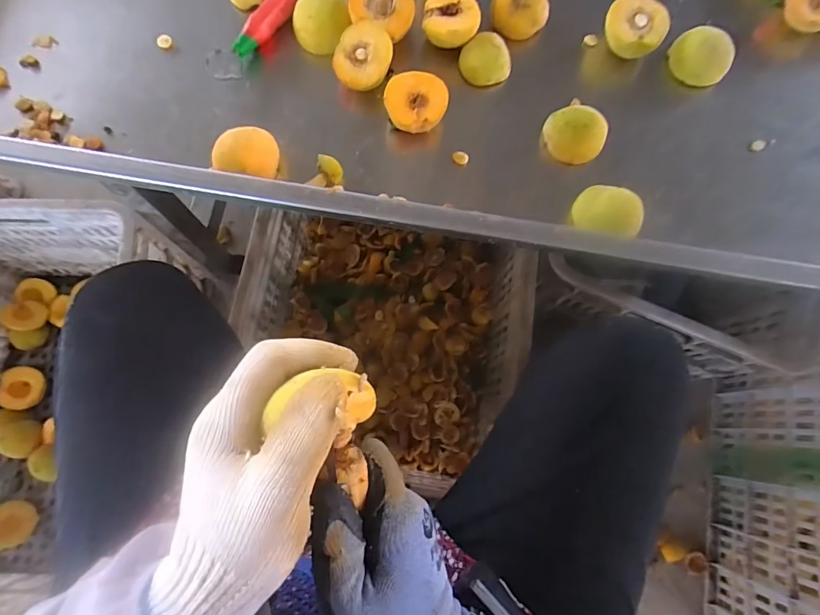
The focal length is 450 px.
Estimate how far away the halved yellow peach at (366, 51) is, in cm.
45.5
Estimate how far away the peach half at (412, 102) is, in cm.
44.6
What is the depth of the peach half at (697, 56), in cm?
46.3
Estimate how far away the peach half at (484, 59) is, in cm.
46.8
